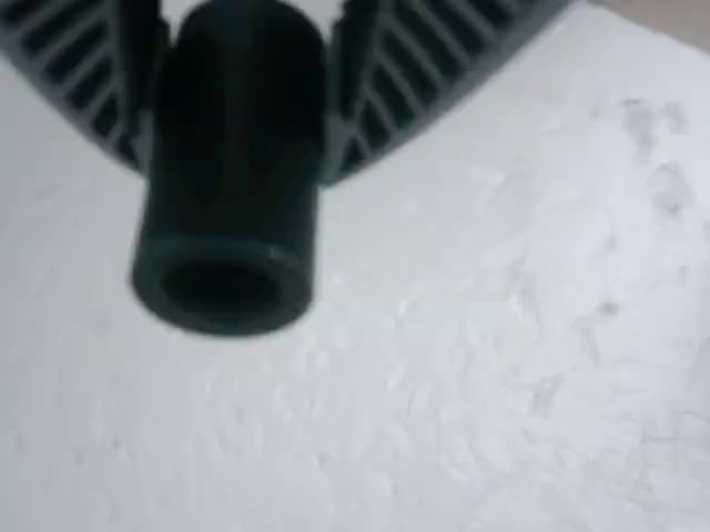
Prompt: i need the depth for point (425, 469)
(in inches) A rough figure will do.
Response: I'd estimate 11 in.

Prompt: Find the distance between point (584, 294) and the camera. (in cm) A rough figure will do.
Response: Roughly 27 cm from the viewpoint.

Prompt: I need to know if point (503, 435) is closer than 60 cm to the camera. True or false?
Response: True

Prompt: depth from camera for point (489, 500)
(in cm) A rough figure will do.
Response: That's 29 cm.

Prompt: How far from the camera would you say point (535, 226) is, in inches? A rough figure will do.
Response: 10 in.

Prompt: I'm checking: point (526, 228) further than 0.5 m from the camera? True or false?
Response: False

